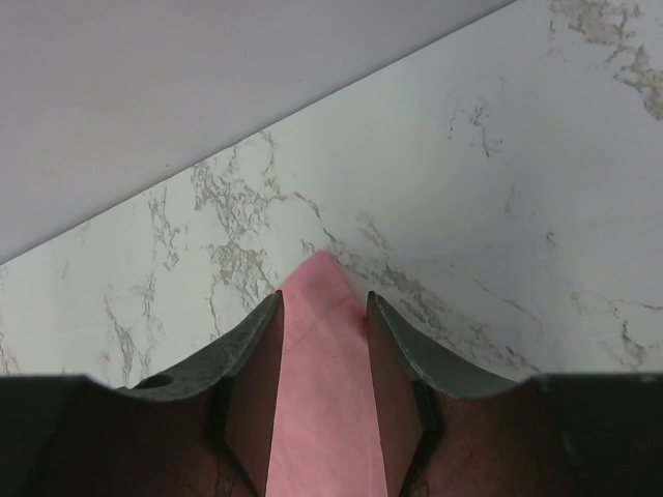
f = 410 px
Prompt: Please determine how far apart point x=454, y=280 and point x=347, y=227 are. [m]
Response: 0.046 m

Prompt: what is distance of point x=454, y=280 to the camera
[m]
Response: 0.140 m

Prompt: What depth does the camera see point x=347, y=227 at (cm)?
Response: 16.1 cm

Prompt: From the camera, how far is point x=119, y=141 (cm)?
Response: 17.5 cm

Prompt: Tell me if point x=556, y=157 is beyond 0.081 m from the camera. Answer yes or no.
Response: Yes

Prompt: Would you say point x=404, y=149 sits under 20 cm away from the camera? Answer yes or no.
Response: Yes

